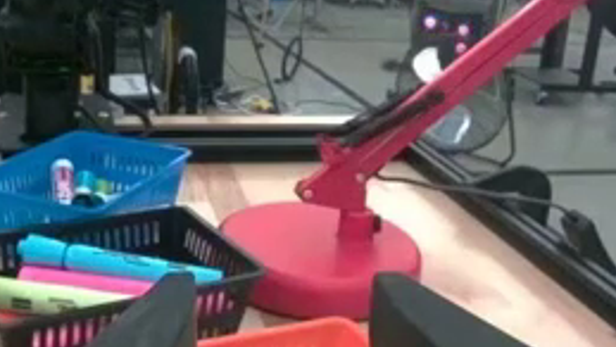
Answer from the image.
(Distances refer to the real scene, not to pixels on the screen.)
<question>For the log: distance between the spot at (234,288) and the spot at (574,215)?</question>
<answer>Approx. 32.6cm.</answer>
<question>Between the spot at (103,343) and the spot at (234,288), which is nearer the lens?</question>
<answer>The spot at (103,343).</answer>
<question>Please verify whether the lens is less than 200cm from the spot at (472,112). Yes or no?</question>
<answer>No.</answer>
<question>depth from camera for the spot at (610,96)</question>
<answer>Approx. 501.4cm.</answer>
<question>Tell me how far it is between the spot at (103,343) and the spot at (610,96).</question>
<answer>Approx. 529.8cm.</answer>
